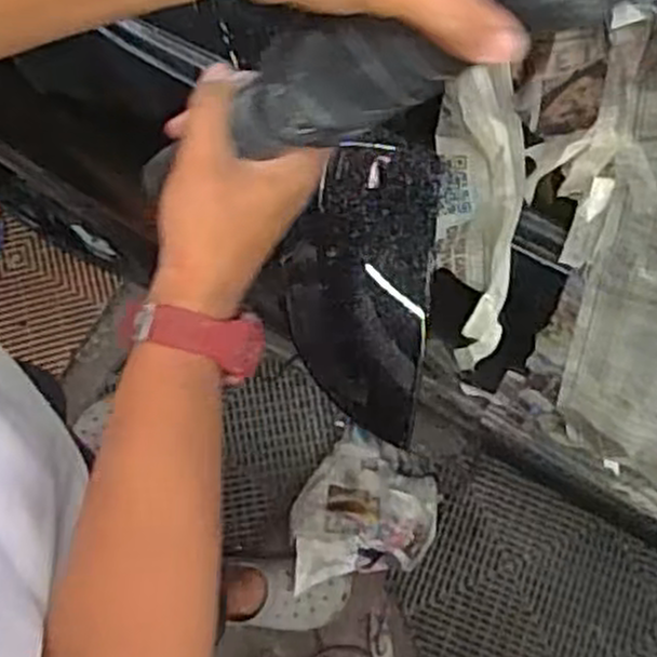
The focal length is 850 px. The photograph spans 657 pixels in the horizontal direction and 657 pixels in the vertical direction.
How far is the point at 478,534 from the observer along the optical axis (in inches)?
59.41

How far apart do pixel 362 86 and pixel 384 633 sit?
126.3 centimetres

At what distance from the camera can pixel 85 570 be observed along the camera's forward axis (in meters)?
0.433

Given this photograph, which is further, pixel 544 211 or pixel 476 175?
pixel 544 211

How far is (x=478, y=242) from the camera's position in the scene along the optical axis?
641 millimetres

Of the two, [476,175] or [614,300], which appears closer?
[476,175]

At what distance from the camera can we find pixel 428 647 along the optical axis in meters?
1.490

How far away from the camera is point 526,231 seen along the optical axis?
660 mm

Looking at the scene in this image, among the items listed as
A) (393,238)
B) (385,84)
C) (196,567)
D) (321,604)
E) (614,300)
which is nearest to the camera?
(385,84)

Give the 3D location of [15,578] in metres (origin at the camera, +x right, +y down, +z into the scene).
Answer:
(-0.153, 0.122, 0.424)

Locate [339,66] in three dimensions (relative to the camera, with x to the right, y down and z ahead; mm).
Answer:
(5, -124, 391)

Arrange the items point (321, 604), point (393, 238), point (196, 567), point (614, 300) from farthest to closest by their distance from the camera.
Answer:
1. point (321, 604)
2. point (614, 300)
3. point (393, 238)
4. point (196, 567)

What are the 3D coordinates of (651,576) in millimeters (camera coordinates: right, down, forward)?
(559, 427, 1505)

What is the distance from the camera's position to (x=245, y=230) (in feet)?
1.522

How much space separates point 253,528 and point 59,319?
52.7 cm

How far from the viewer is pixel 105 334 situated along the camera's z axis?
158.7 cm

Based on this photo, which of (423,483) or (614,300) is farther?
(423,483)

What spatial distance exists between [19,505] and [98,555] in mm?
58

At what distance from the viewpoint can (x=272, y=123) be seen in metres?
0.434

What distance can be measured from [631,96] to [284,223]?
216 millimetres

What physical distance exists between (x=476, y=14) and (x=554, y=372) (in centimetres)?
43.2

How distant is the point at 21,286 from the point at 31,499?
3.942 feet

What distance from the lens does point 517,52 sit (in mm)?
356
